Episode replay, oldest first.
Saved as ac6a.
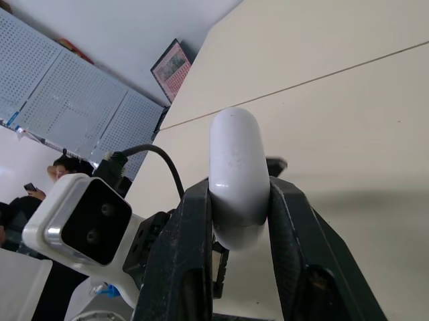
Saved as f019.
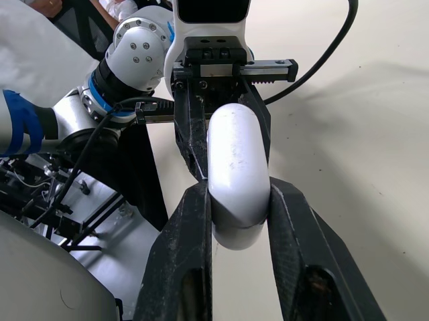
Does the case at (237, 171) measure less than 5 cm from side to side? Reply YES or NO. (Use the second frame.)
YES.
